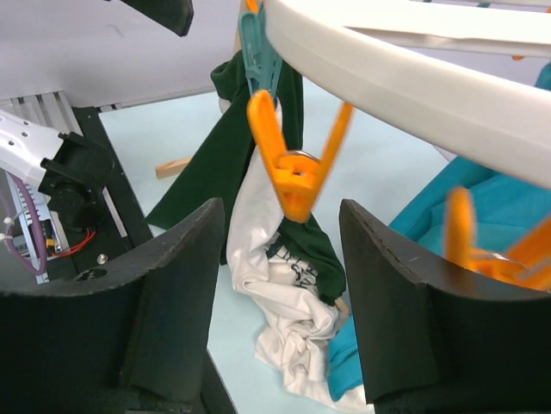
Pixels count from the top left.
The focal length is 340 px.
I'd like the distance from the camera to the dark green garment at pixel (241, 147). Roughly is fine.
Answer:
roughly 431mm
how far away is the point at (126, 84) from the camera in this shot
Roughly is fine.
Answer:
roughly 730mm
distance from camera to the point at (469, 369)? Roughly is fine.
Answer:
roughly 60mm
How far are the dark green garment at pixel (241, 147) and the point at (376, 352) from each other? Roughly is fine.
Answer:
roughly 355mm
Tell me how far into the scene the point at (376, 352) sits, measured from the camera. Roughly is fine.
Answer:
roughly 105mm
